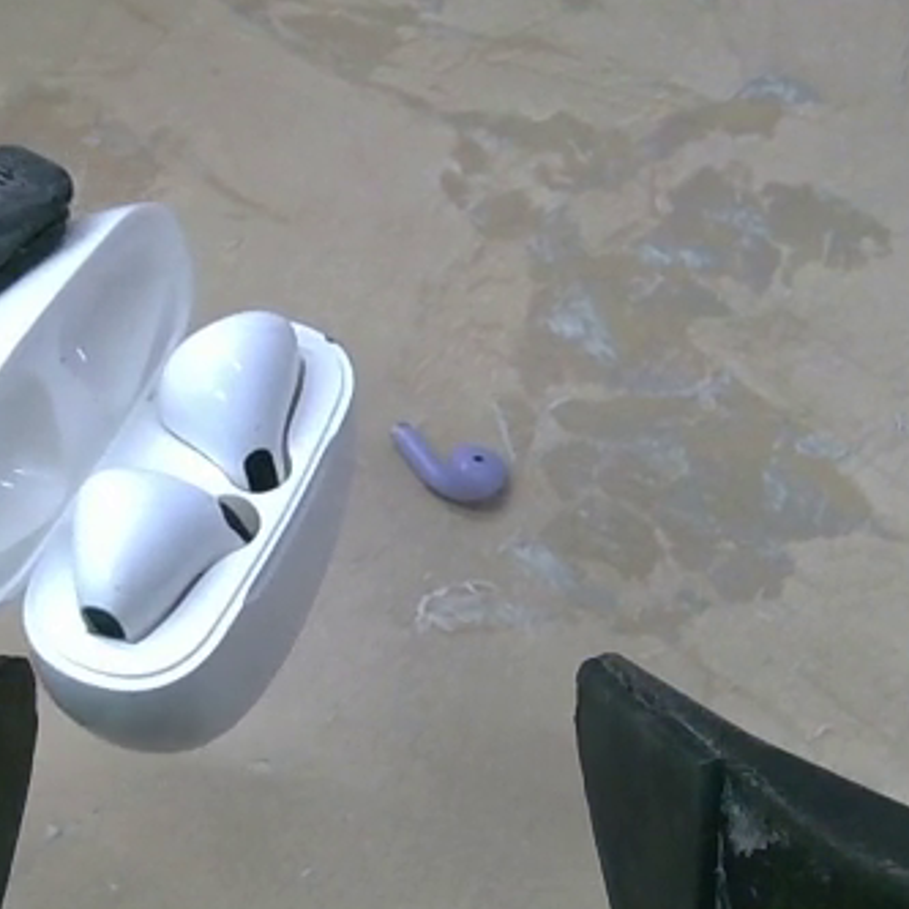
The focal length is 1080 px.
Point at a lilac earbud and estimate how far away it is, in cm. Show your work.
Location: (473, 476)
Opposite edges: (399, 452), (506, 487)
Size in pixels = √((506 - 399)² + (487 - 452)²) = 113 px
Real size ≈ 3.0 cm
Depth = focal length · real size / size in pixels = 1080 · 3.0 / 113 = 28.7 cm
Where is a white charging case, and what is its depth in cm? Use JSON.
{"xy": [31, 399], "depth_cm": 10.0}
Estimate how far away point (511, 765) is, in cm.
25.6
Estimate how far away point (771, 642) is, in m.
0.259
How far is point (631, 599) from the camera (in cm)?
26.7
